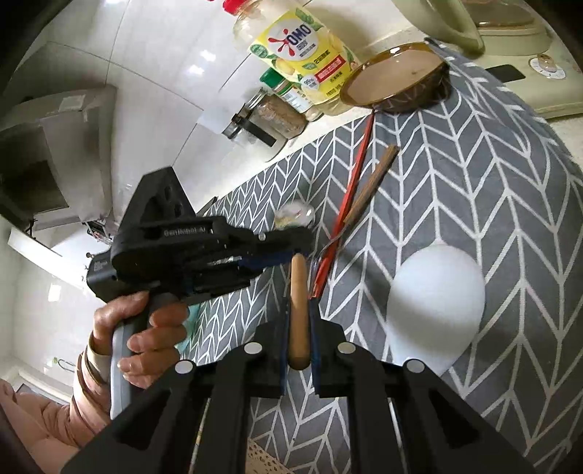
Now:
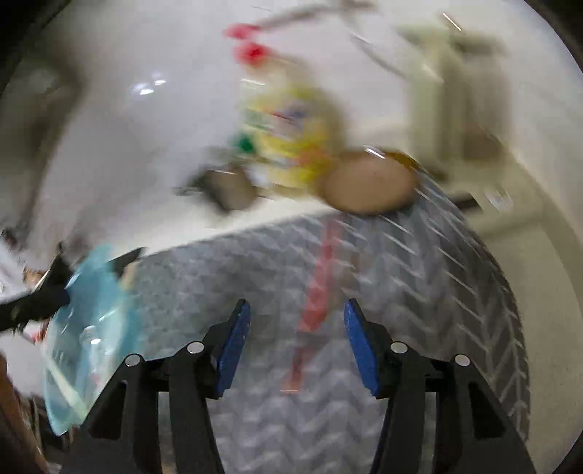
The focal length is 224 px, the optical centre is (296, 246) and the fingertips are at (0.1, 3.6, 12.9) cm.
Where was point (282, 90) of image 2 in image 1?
[278, 18]
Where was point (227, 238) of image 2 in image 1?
[279, 164]
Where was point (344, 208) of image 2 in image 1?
[371, 105]
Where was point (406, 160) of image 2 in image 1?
[423, 46]
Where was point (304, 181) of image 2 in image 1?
[335, 93]
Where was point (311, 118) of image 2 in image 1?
[318, 32]
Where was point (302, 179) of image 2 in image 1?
[332, 92]
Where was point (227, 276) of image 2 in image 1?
[279, 199]
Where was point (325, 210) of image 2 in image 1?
[362, 117]
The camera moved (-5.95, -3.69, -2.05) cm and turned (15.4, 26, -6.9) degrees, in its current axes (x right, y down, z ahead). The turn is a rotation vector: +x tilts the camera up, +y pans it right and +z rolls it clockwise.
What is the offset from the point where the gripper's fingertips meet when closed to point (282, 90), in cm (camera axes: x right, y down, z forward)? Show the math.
Match in image 1: (278, 18)
Lens distortion: too large to triangulate
Estimated depth: about 21.9 cm
Right of the camera: about -1.7 cm
Down from the camera: about -18.6 cm
Offset = (right, down, depth) - fingertips = (-1.7, -18.6, 21.9) - (0.1, 3.6, 12.9) = (-1.8, -22.2, 9.0) cm
Would the fingertips close on that exact spot? no
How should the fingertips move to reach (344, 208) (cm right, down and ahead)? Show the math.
Match in image 1: (371, 105)
Lens distortion: too large to triangulate
Estimated depth: about 24.8 cm
Right of the camera: about 5.5 cm
Down from the camera: about -4.3 cm
Offset = (right, down, depth) - fingertips = (5.5, -4.3, 24.8) - (0.1, 3.6, 12.9) = (5.4, -7.9, 11.9) cm
Would the fingertips close on that exact spot? no
